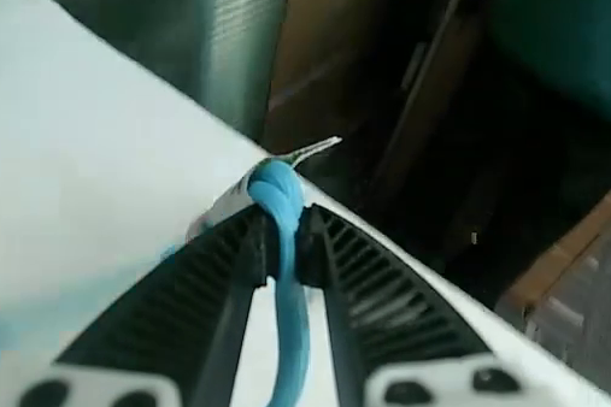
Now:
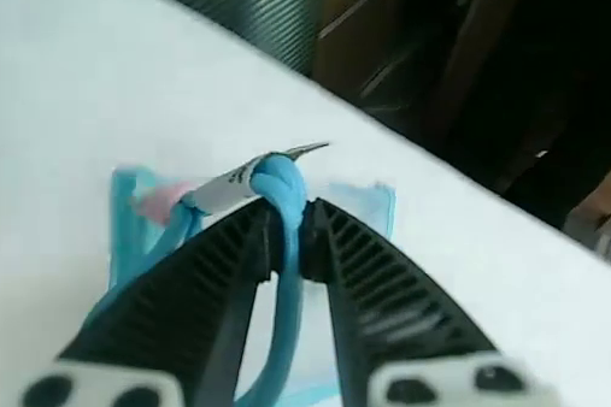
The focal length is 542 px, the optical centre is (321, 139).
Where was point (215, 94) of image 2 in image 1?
[163, 147]
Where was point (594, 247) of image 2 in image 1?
[524, 331]
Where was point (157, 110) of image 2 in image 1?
[103, 158]
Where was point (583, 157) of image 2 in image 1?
[510, 242]
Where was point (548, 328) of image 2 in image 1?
hidden
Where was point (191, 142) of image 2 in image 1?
[134, 192]
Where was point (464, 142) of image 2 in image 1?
[400, 221]
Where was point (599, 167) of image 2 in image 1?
[525, 253]
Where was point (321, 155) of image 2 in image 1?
hidden
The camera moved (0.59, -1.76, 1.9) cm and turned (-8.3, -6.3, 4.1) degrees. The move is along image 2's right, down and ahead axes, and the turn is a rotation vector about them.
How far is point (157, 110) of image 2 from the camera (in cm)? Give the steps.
In image 1: (103, 158)
Lens distortion: small
With the camera's turn undone = (103, 158) rotated by (8.3, 6.3, -4.1) degrees = (168, 93)
Disparity in y = 93 − 110 = -17 px
Pixels from centre = 93 − 139 = -46 px
Depth = (focal length × move down − pixels from centre × move ahead) ÷ disparity = (542 × (-1.76) − (-46) × 1.9) ÷ (-17) = (-953.92 − (-87.4)) ÷ (-17) = -866.52 ÷ (-17) = 51.0 cm
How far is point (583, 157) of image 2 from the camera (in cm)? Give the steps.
In image 1: (510, 242)
Lens distortion: small
With the camera's turn undone = (510, 242) rotated by (8.3, 6.3, -4.1) degrees = (581, 149)
Disparity in y = 149 − 157 = -8 px, too small to triangulate
Estimated depth ≈ 120.2 cm
